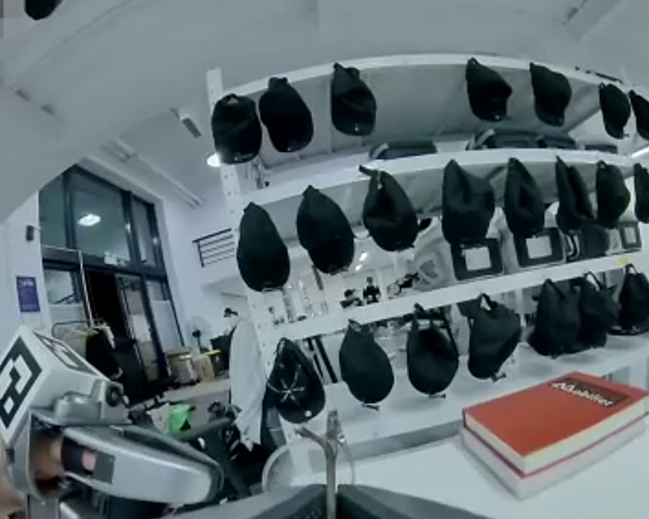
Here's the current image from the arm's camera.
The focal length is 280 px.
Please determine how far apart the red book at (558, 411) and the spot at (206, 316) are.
250.7 inches

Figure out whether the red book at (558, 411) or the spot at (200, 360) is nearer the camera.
The red book at (558, 411)

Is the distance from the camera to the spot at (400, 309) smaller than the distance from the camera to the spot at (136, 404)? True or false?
True

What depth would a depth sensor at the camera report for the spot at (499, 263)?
37.9 inches

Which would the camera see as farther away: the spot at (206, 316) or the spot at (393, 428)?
The spot at (206, 316)

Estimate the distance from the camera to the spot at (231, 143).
33.1 inches

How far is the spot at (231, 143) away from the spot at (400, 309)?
27.7 inches

